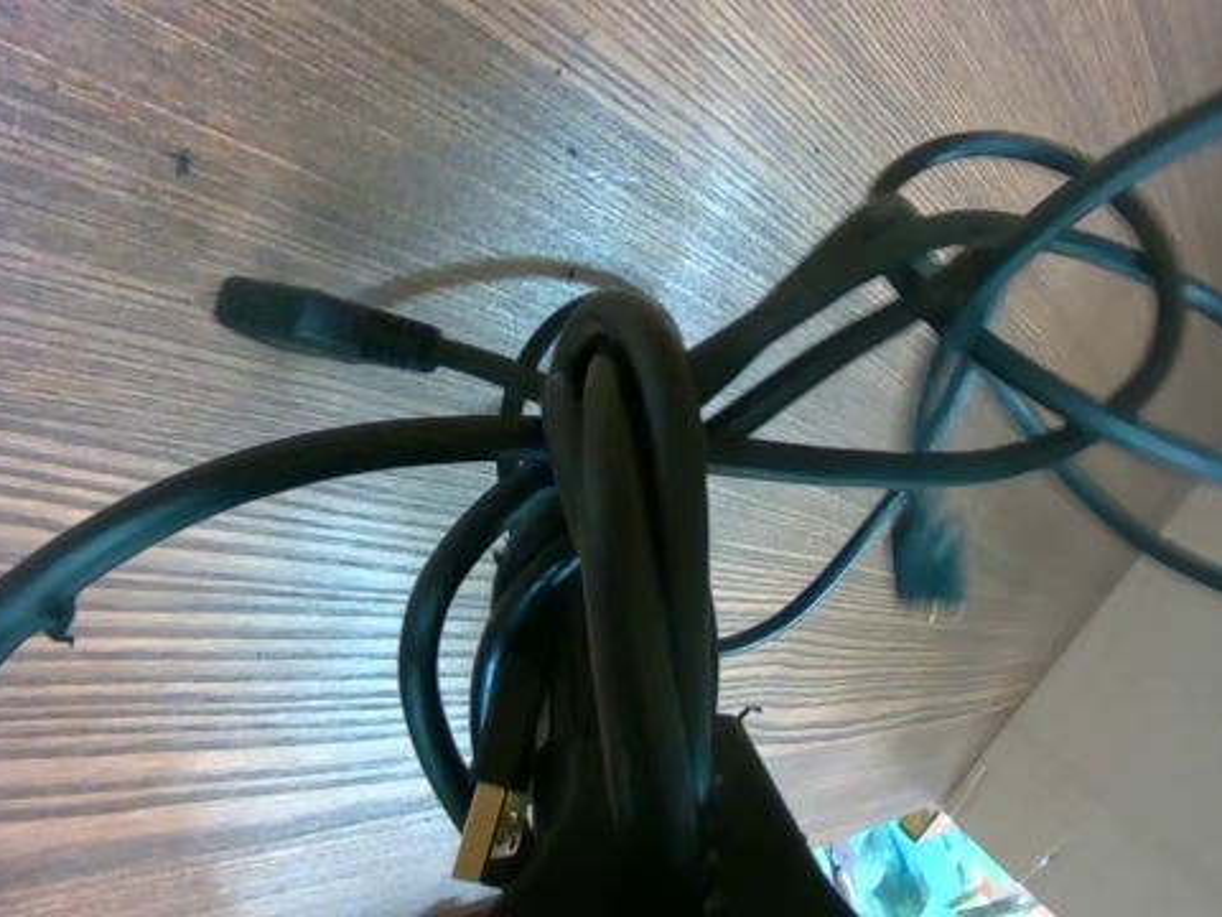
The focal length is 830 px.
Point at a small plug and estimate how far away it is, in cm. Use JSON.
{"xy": [288, 317], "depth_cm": 19.1}
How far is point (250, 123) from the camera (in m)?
0.17
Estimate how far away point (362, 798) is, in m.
0.30
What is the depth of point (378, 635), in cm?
26.4
